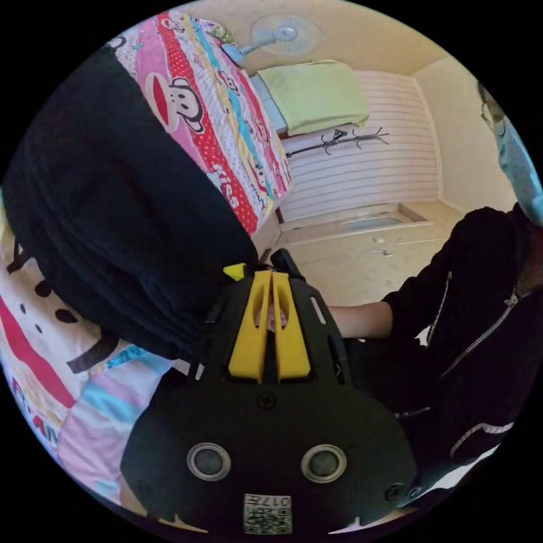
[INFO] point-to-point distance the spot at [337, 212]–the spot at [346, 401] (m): 3.0
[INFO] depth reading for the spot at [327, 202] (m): 2.5
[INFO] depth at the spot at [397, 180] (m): 1.9
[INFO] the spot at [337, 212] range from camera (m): 2.5
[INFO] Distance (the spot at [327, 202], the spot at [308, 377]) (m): 2.9
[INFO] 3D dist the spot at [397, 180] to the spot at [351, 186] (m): 0.9
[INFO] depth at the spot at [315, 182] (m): 2.2
